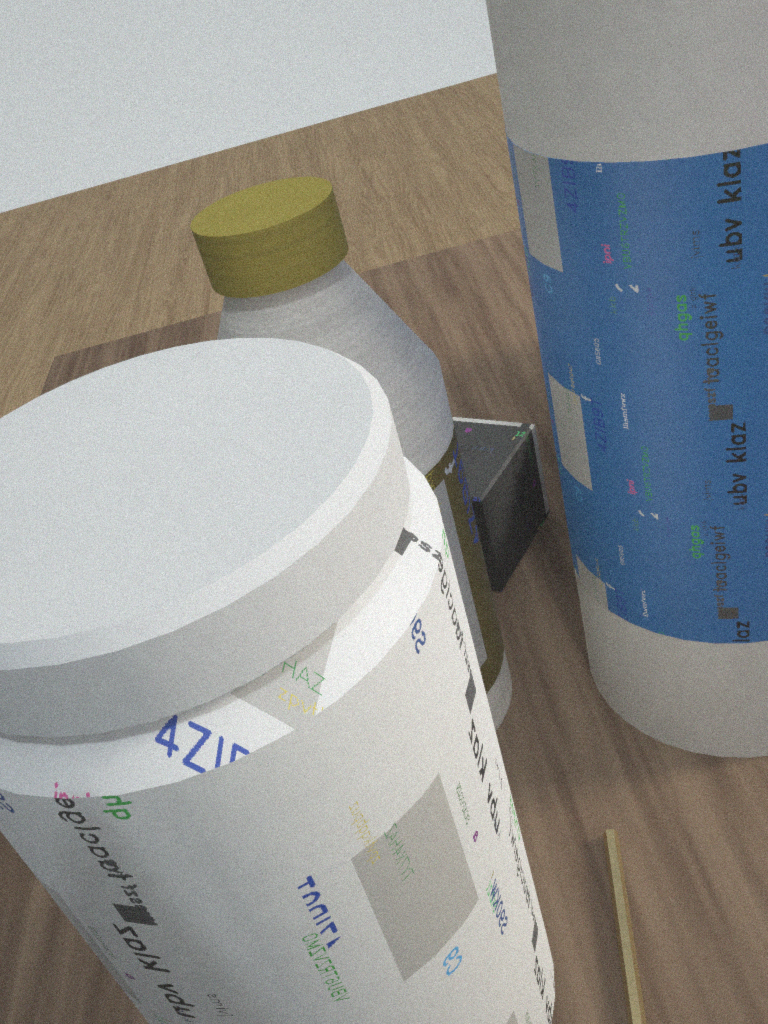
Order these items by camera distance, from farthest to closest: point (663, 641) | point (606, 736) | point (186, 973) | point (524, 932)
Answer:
point (606, 736) > point (663, 641) > point (524, 932) > point (186, 973)

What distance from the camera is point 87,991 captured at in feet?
0.75

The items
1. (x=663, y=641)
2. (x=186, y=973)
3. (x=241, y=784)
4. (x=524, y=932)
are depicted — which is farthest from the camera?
(x=663, y=641)

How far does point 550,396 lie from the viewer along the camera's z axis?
0.706 feet

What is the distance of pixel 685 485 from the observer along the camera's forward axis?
0.19 m

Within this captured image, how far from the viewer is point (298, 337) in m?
0.20

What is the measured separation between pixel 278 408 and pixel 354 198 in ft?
11.21

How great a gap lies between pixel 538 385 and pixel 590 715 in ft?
0.59

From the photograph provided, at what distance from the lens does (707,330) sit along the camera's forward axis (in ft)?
0.56

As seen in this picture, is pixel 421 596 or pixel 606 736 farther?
pixel 606 736

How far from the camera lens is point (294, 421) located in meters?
0.13

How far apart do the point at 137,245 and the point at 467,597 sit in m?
3.56

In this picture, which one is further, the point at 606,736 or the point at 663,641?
the point at 606,736

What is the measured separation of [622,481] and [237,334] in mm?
86

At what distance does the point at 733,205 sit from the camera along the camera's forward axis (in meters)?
0.16

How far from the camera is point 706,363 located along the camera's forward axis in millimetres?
176

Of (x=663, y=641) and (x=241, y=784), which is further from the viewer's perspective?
(x=663, y=641)

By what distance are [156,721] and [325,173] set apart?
382.5 centimetres

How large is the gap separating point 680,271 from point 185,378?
8.7 centimetres

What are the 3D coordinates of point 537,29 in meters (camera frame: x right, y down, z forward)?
(0.025, -0.079, 0.157)

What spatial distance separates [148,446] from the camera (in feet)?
0.43

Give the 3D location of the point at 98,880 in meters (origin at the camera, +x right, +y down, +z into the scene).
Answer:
(-0.036, 0.046, 0.122)

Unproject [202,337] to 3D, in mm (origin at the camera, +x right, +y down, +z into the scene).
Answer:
(-99, -96, 528)
